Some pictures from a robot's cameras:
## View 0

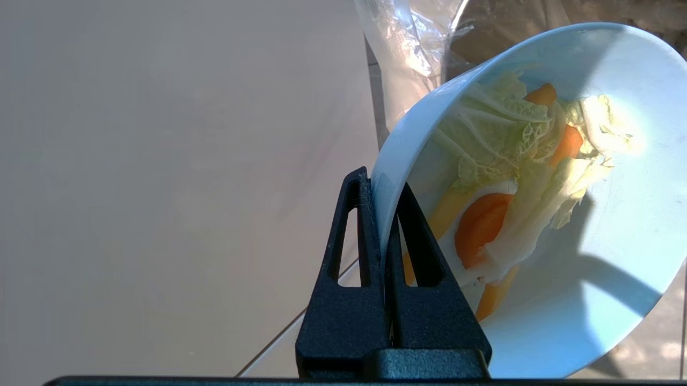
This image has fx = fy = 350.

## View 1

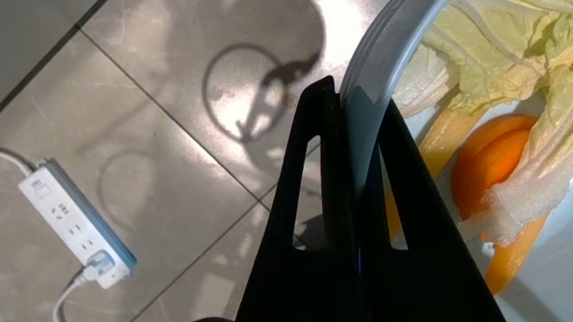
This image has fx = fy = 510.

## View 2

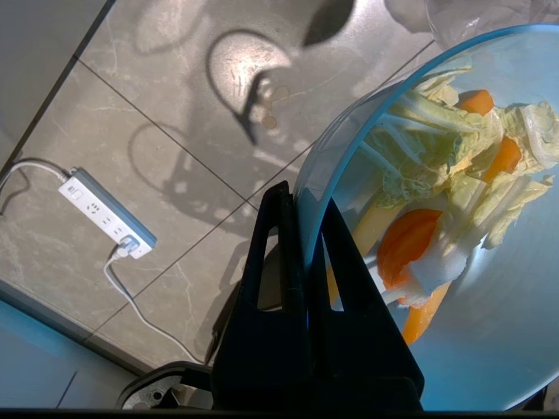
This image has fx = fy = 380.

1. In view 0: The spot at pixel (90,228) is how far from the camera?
about 18.2 cm
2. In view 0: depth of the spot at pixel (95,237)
about 18.1 cm
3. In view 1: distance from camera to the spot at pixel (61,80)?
about 75.4 cm
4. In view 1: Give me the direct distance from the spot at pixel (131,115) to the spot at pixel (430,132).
about 69.9 cm
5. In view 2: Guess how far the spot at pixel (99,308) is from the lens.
about 94.5 cm
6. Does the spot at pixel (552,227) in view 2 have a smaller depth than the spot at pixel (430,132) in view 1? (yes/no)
no
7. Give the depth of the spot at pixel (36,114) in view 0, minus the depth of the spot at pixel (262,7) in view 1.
-56.1 cm
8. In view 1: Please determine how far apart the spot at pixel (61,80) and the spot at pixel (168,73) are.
about 15.9 cm
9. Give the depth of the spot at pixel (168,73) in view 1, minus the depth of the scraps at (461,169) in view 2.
63.0 cm
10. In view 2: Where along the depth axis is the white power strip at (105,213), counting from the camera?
about 73.1 cm
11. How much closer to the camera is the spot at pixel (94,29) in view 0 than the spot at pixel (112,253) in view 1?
63.2 cm
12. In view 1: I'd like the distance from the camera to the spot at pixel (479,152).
about 12.5 cm
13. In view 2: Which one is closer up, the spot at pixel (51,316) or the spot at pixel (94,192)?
the spot at pixel (94,192)
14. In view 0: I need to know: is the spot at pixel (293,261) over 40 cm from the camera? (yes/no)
no
